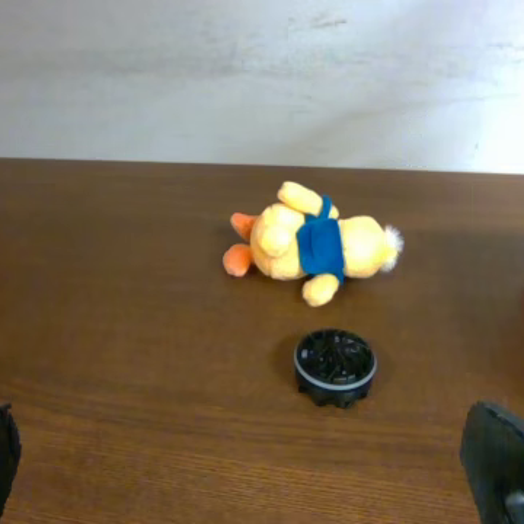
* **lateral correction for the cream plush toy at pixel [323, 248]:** right
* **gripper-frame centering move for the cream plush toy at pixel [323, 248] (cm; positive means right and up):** (6.3, -8.2)
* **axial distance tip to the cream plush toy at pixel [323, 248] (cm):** 27.1
